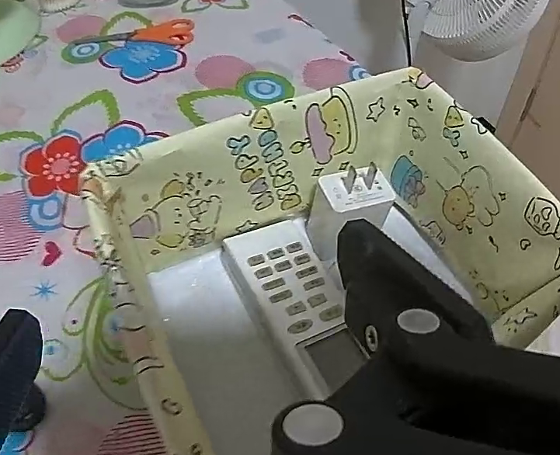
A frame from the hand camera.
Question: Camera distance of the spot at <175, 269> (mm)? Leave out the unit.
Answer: 269

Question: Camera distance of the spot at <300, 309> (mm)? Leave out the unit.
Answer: 242

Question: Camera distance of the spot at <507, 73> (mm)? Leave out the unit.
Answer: 1256

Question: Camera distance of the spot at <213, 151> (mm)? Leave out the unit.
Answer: 224

